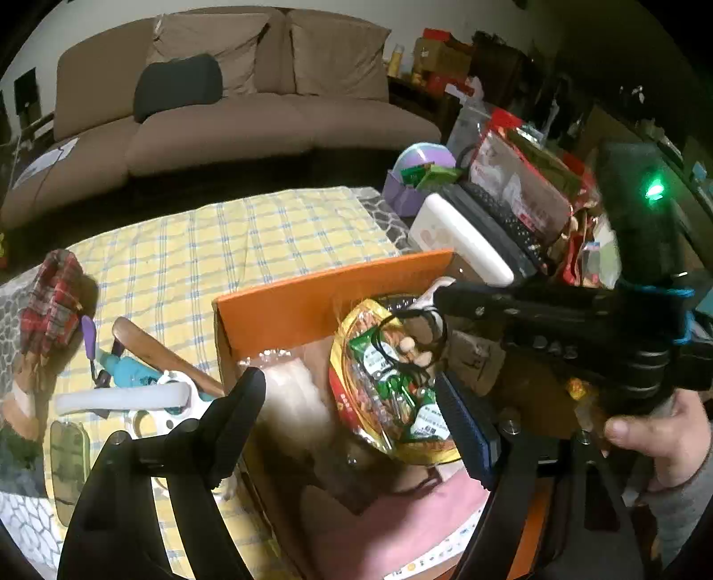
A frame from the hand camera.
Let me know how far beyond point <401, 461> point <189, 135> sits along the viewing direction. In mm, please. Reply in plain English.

Point <189, 135> is farther by 447 millimeters.

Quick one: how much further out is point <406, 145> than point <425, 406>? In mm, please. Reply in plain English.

It's 831 millimeters farther away.

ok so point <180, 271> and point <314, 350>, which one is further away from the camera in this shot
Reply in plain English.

Looks like point <180, 271>.

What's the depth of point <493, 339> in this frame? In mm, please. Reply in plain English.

198 millimeters from the camera.

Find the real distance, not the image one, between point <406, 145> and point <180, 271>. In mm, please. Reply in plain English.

Best guess: 1036 millimeters.

